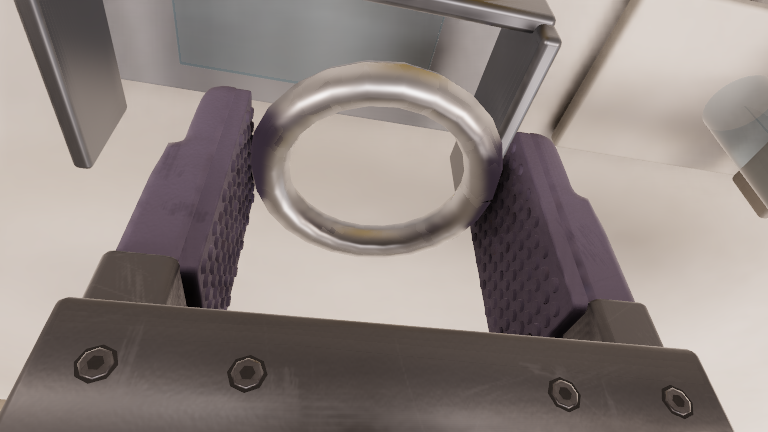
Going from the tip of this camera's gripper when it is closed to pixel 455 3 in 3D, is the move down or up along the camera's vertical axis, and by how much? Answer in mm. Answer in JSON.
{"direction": "up", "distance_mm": 42}

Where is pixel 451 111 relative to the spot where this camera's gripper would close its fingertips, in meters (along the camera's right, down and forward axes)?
(0.017, -0.010, -0.024)

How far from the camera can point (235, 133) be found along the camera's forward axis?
100 millimetres

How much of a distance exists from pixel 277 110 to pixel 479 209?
59 mm

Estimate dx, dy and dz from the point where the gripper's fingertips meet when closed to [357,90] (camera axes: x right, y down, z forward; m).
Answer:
(-0.004, -0.013, -0.028)

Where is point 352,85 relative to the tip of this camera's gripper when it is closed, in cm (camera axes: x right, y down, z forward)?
(-0.5, -1.4, -2.9)

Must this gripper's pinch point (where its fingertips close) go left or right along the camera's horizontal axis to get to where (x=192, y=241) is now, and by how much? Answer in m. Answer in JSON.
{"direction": "left", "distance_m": 0.030}

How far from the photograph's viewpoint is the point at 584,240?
9.8cm

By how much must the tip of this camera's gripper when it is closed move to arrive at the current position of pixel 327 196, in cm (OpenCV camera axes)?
(-2.8, 0.3, 12.6)

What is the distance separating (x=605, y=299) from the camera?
0.287ft

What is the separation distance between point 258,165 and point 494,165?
5.8 cm

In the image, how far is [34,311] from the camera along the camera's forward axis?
0.340m

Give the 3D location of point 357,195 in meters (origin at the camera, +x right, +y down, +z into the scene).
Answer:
(-0.014, -0.011, 0.256)

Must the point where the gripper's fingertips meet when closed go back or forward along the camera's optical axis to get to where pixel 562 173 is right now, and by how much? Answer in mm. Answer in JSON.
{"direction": "back", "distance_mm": 18}

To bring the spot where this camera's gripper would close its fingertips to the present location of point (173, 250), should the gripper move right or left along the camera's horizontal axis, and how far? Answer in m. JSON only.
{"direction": "left", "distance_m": 0.032}

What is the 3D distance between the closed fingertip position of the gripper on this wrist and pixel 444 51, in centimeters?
7.6

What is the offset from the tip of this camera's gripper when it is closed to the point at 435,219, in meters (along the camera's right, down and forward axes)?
(0.017, 0.014, 0.008)

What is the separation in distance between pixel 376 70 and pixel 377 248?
0.058 metres

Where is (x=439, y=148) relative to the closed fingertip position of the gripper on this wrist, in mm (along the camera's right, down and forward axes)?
(29, -19, 102)

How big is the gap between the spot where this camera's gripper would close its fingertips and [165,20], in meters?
0.104
